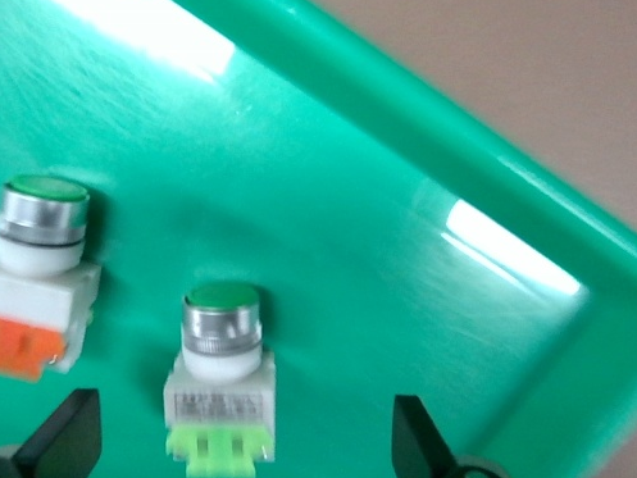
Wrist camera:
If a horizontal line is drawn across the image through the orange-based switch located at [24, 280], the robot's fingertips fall below it.
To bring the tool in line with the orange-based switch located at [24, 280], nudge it left.
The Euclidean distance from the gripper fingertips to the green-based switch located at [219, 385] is 1.5 cm.
